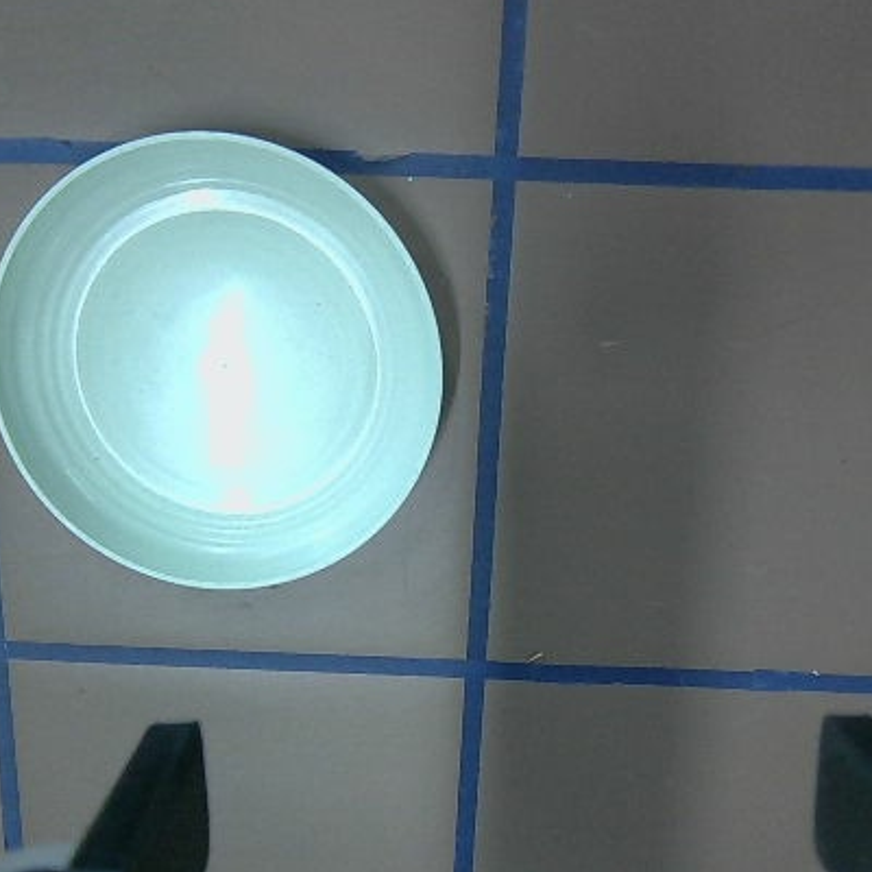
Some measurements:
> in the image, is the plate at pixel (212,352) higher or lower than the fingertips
The plate at pixel (212,352) is higher in the image.
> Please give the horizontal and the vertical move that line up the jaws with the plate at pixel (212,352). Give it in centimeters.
About 11.8 cm to the left and 3.8 cm up.
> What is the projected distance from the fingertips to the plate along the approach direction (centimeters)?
30.6 cm or so.
